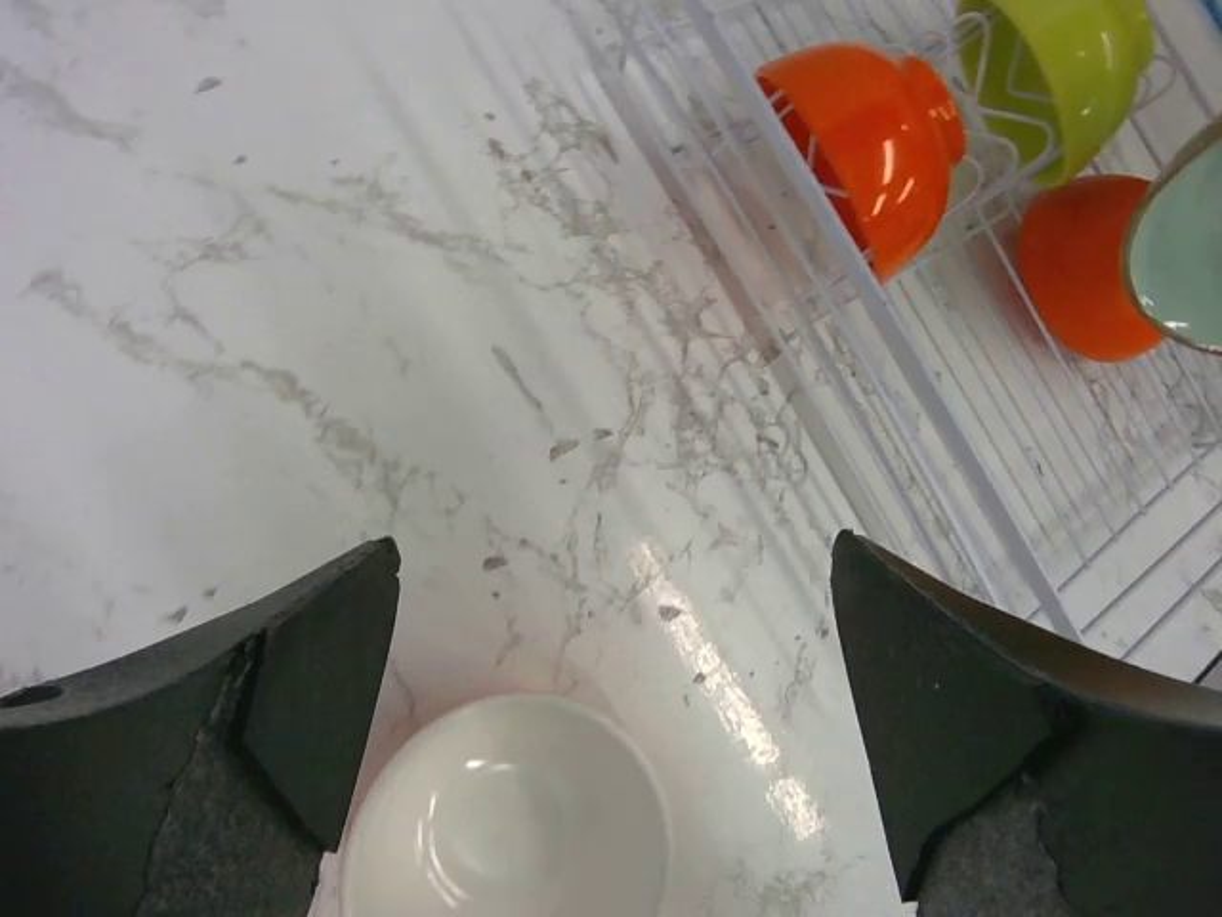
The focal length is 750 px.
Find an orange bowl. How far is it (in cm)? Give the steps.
Pixel: (871, 119)
Opposite edges: (826, 44), (937, 223)
Apparent size = √((937 − 826)² + (223 − 44)²) = 211 px
Actual size ≈ 8.8 cm
Depth = focal length × actual size / apparent size = 750 × 8.8 / 211 = 31.3 cm
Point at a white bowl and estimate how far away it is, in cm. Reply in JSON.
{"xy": [520, 807], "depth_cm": 31.6}
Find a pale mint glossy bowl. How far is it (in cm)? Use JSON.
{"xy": [1173, 247], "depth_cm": 28.5}
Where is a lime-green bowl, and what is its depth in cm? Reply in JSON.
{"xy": [1062, 62], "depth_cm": 34.1}
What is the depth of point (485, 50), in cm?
37.8
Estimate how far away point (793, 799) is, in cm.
35.4
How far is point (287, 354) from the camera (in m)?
0.323
